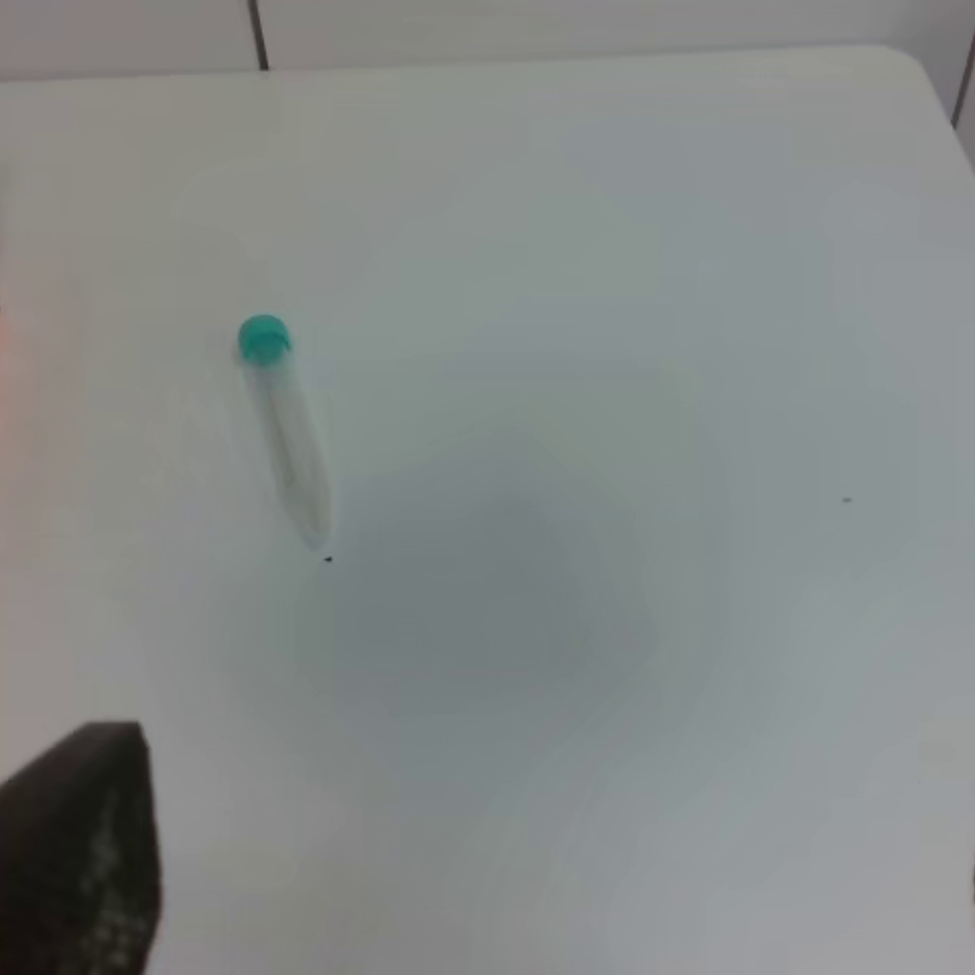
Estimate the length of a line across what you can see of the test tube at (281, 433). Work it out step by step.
Actual size ≈ 1.8 cm
Edges: (264, 438), (311, 426)
Apparent size = √((311 - 264)² + (438 - 426)²) = 49 px
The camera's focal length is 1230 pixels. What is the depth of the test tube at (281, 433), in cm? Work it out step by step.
Depth = focal length × actual size / apparent size = 1230 × 1.8 / 49 = 45.2 cm
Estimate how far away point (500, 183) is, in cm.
55.7
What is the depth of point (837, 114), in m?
0.59
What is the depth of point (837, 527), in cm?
42.8
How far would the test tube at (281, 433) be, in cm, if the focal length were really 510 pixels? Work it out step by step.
Depth = focal length × actual size / apparent size = 510 × 1.8 / 49 = 18.7 cm
